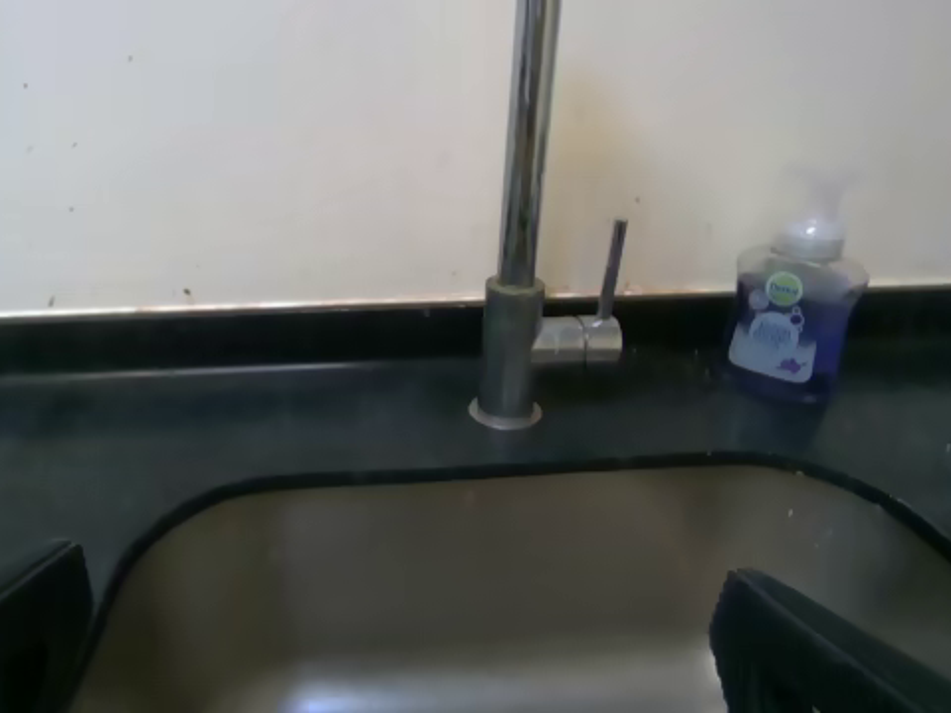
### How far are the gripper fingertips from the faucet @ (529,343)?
32.1 centimetres

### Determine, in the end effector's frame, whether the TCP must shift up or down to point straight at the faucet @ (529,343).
down

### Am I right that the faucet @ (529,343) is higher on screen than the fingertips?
yes

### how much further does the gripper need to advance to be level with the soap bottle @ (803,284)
35.0 centimetres

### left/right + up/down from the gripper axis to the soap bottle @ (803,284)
26.9 centimetres to the right; 8.6 centimetres down

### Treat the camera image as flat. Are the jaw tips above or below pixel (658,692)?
above

